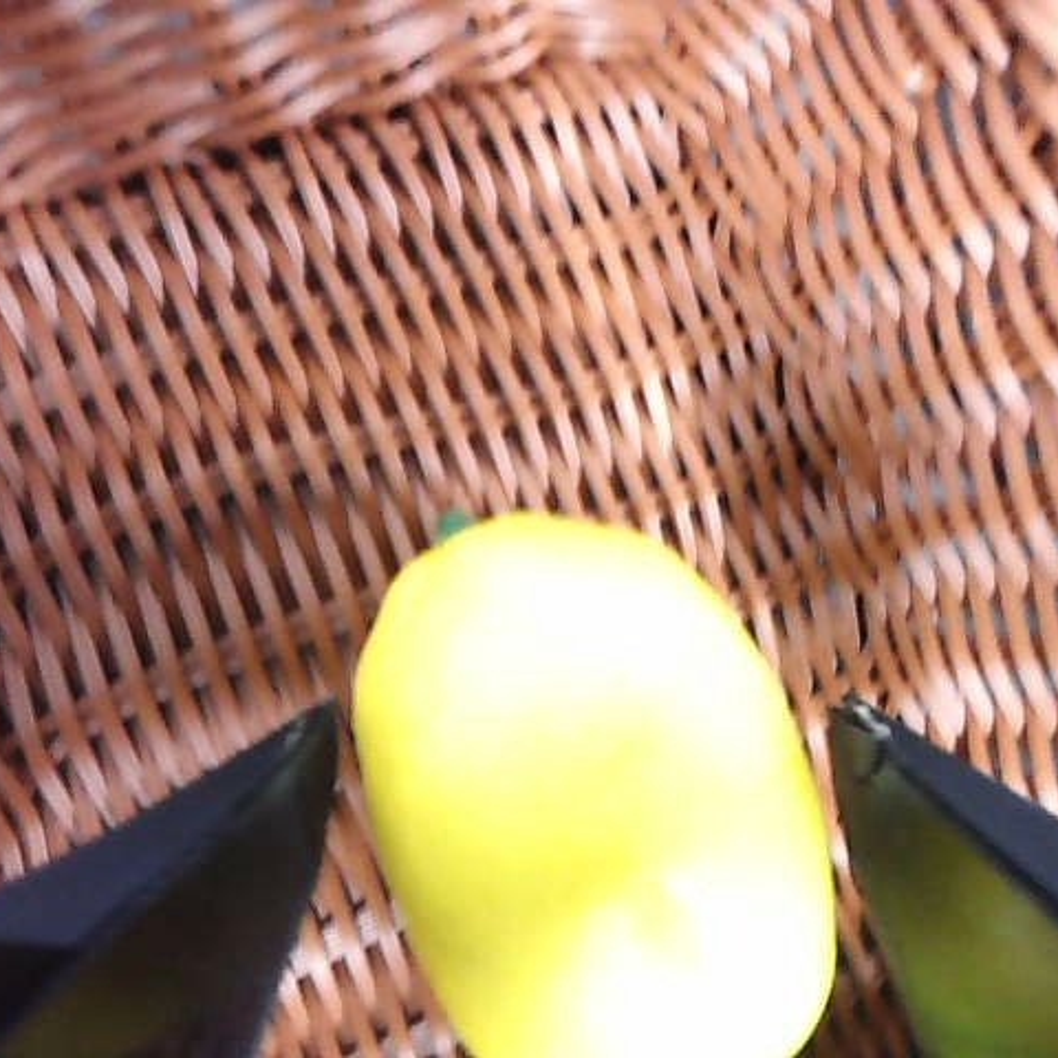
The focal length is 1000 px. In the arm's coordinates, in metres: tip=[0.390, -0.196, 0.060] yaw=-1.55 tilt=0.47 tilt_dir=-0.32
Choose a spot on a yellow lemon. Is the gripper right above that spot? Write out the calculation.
Yellow lemon: at (594, 796)
Spot straight below the gripper: (595, 770)
Gap right in the picture ≈ -0.002 m
Gap up in the picture ≈ -0.001 m
Picture right, in the arm's axes = (cos(yaw), sin(yaw)) = (cos(-1.55), sin(-1.55)) = (0.021, -1.000)
Picture up, in the arm's axes = (-sin(yaw), cos(yaw)) = (1.000, 0.021)
Move = gap right × picture right + gap up × picture up = -0.002 × (0.021, -1.000) + (-0.001) × (1.000, 0.021) = (-0.001, 0.002) m
Target = tip + move = (0.390, -0.196) + (-0.001, 0.002) = (0.389, -0.194) m
Distance to move = √((-0.001)² + 0.002²) = 0.002 m
Lined up (within 0.02 m)? 0.002 < 0.02, so yes
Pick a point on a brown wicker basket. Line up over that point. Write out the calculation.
Brown wicker basket: at (525, 329)
Spot straight below the gripper: (595, 770)
Gap right in the picture ≈ -0.005 m
Gap up in the picture ≈ 0.068 m
Picture right, in the arm's axes = (cos(yaw), sin(yaw)) = (cos(-1.55), sin(-1.55)) = (0.021, -1.000)
Picture up, in the arm's axes = (-sin(yaw), cos(yaw)) = (1.000, 0.021)
Move = gap right × picture right + gap up × picture up = -0.005 × (0.021, -1.000) + 0.068 × (1.000, 0.021) = (0.068, 0.006) m
Target = tip + move = (0.390, -0.196) + (0.068, 0.006) = (0.458, -0.190) m
Distance to move = √(0.068² + 0.006²) = 0.068 m
Lined up already (within 0.02 m)? 0.068 ≥ 0.02, so no
